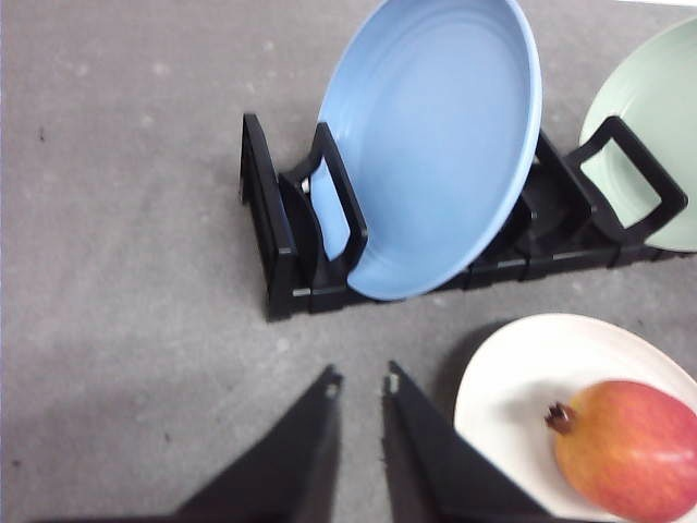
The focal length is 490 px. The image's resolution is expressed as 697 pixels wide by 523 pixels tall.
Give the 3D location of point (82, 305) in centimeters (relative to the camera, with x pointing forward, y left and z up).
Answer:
(31.5, 17.7, -2.8)

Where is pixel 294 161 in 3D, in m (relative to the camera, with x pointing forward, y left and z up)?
(0.435, 0.060, 0.087)

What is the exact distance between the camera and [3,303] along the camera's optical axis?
0.30 m

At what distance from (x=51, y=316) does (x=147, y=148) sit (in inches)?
6.33

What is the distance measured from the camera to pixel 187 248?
35.7 cm

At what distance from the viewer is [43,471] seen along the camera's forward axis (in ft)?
0.84

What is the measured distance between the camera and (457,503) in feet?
0.23

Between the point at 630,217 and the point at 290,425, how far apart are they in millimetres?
429

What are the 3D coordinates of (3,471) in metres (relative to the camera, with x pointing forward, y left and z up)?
(0.253, 0.185, -0.108)

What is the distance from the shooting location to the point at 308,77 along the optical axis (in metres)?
0.51

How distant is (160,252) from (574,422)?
0.945ft

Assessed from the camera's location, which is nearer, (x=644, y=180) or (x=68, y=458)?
(x=68, y=458)

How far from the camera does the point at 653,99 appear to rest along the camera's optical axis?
452 mm

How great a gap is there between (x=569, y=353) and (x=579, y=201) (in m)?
0.11

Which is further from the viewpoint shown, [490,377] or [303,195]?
[303,195]

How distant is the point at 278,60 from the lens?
0.52 meters

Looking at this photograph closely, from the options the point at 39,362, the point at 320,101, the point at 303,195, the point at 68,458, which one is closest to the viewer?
the point at 68,458

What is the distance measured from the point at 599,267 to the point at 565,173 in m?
0.11

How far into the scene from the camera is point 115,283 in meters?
0.33

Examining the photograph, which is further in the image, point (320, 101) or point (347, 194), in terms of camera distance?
point (320, 101)

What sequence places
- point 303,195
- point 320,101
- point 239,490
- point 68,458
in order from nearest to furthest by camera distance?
point 239,490
point 68,458
point 303,195
point 320,101

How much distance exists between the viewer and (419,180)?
33.0 centimetres

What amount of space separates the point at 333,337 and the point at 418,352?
0.06 meters
